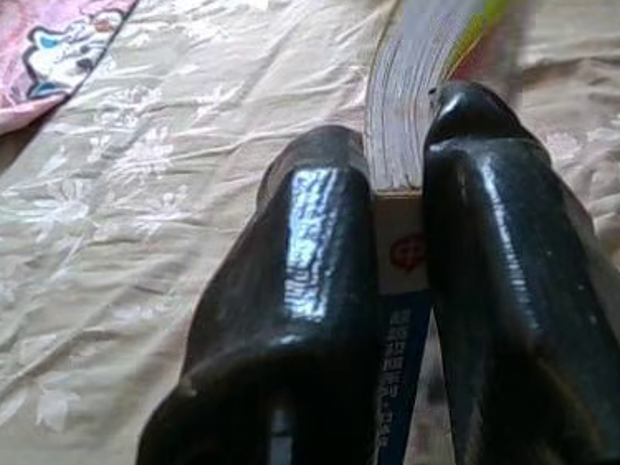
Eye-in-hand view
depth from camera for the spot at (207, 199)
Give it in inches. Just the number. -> 26.6
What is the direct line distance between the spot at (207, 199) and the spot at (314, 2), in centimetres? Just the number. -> 36.0
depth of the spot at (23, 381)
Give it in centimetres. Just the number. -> 58.1
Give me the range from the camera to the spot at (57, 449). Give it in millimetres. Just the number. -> 527
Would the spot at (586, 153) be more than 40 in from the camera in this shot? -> No
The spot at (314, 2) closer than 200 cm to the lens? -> Yes
